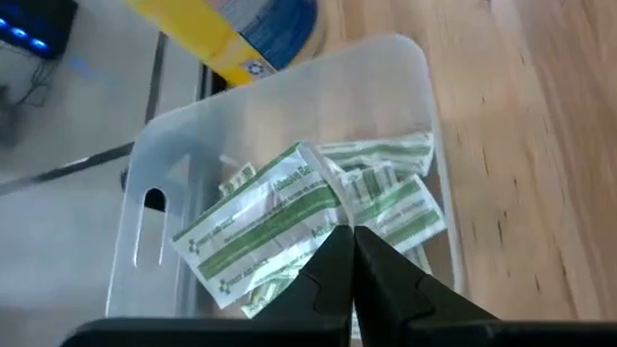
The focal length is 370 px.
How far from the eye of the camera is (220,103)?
22.9 centimetres

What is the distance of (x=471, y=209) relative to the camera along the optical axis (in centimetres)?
20.3

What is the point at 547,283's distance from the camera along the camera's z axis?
6.81 inches

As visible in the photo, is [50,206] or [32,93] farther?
[32,93]

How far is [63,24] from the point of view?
9.106ft

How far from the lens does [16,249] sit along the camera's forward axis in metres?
2.21

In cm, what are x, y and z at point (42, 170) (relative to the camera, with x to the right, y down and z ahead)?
(-168.2, -1.9, 236.4)

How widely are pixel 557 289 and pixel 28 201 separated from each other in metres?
2.85

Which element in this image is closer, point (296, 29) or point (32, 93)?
point (296, 29)

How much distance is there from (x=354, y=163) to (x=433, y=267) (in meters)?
0.08

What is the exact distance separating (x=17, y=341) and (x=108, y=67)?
161.5cm

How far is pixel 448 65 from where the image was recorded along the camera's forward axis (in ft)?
0.78

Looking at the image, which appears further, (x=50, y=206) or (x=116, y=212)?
(x=50, y=206)

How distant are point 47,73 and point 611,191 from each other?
11.295 ft

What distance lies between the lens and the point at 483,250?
0.632 feet

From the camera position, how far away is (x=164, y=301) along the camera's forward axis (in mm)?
234

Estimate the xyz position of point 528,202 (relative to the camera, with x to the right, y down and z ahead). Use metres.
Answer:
(0.118, 0.016, 0.189)
